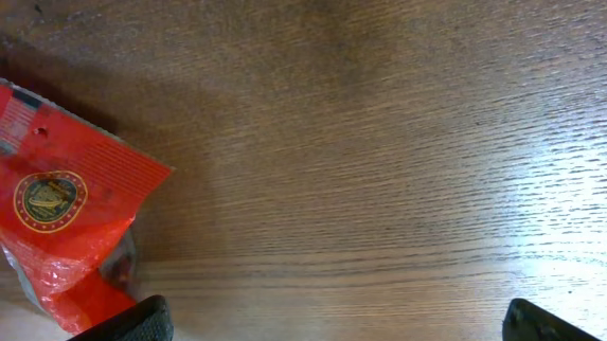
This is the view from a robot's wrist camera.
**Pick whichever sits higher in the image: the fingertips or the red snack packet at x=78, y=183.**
The red snack packet at x=78, y=183

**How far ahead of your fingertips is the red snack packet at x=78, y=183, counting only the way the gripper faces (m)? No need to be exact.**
About 0.07 m

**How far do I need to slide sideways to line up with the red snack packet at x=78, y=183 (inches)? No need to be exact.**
Left 5 in

